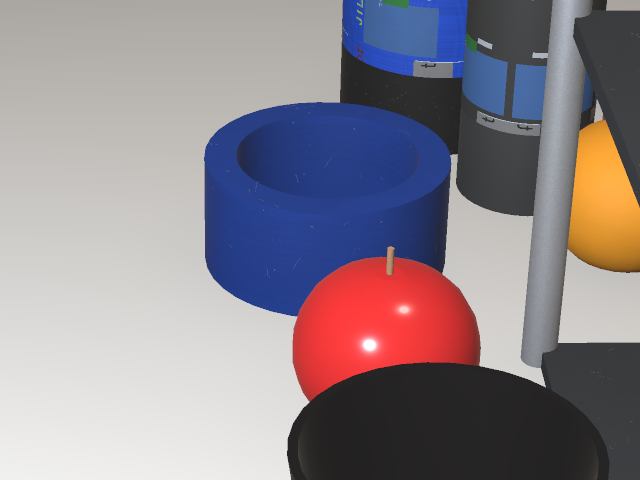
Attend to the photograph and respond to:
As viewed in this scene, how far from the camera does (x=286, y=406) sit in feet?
2.309

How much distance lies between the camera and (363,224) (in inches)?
29.09

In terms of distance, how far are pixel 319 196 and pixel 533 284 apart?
0.482 ft

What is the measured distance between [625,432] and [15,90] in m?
0.395

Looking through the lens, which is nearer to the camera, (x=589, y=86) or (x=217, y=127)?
(x=589, y=86)

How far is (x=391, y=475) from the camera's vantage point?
0.576 metres

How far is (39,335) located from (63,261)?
0.058m

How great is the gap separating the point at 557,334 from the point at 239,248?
0.132 meters

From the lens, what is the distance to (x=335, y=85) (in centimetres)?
95.3

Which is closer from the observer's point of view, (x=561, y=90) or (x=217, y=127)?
(x=561, y=90)

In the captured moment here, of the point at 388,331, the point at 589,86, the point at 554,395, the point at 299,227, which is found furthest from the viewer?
the point at 589,86

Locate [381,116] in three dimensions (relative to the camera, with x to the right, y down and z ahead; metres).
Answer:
(0.027, -0.053, 0.812)

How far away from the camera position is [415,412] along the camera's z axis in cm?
57.1

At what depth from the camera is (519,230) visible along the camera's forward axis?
82.6cm

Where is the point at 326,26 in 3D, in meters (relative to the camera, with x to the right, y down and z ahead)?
(0.004, -0.116, 1.018)

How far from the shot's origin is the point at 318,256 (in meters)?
0.744

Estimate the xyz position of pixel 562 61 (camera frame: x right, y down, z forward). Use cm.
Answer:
(8.6, -6.3, 66.7)

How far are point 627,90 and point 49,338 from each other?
0.261 metres

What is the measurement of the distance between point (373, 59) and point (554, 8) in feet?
0.727

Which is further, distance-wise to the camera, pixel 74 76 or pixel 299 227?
pixel 74 76

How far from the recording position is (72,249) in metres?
0.802

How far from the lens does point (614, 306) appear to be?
30.38 inches

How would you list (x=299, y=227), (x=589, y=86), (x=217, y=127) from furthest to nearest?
1. (x=217, y=127)
2. (x=589, y=86)
3. (x=299, y=227)
